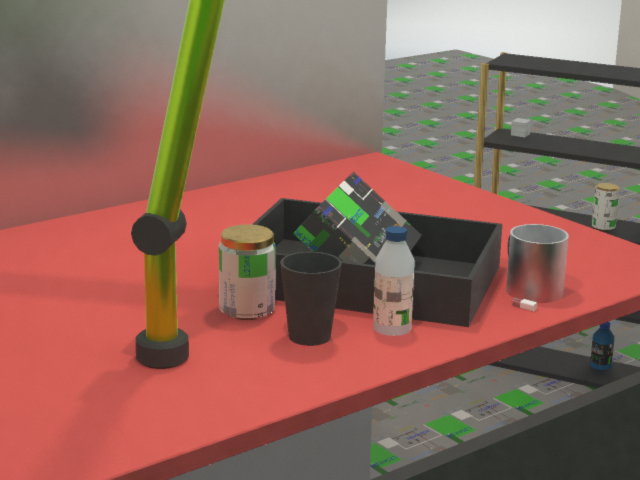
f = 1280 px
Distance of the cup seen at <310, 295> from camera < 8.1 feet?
Yes.

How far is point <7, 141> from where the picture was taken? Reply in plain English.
Around 7 feet.

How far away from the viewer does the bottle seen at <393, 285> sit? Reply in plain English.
Depth: 6 feet.

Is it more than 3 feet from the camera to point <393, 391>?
Yes.

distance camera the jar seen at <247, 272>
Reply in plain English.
6 feet, roughly.

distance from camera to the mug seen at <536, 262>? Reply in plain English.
That's 6 feet.

